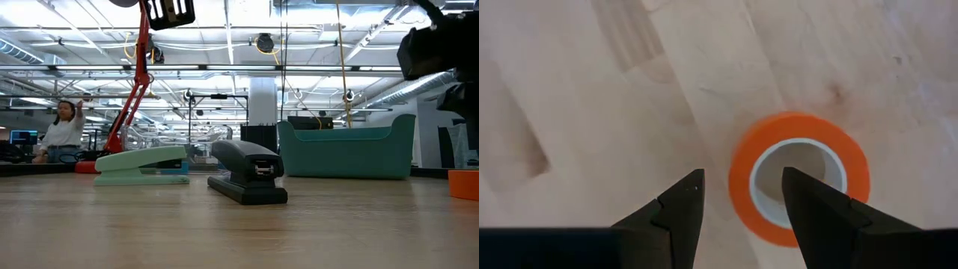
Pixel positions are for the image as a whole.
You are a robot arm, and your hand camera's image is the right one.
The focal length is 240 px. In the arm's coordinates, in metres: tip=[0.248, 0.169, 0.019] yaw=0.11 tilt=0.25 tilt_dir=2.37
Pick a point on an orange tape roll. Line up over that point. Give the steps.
Orange tape roll: at (745, 175)
Where the gripper would land: (742, 177)
Gap right in the image ≈ 0.002 m
Gap up in the image ≈ 0.001 m
Image right, in the arm's axes = (cos(yaw), sin(yaw)) = (cos(0.11), sin(0.11)) = (0.994, 0.110)
Image up, in the arm's axes = (-sin(yaw), cos(yaw)) = (-0.110, 0.994)
Move = gap right * image right + gap up * image up = 0.002 * (0.994, 0.110) + 0.001 * (-0.110, 0.994) = (0.002, 0.001) m
Target = tip + move = (0.248, 0.169) + (0.002, 0.001) = (0.250, 0.170) m
Length of the move = sqrt(0.002^2 + 0.001^2) = 0.002 m
Lined up already (within 0.02 m)? 0.002 < 0.02, so yes
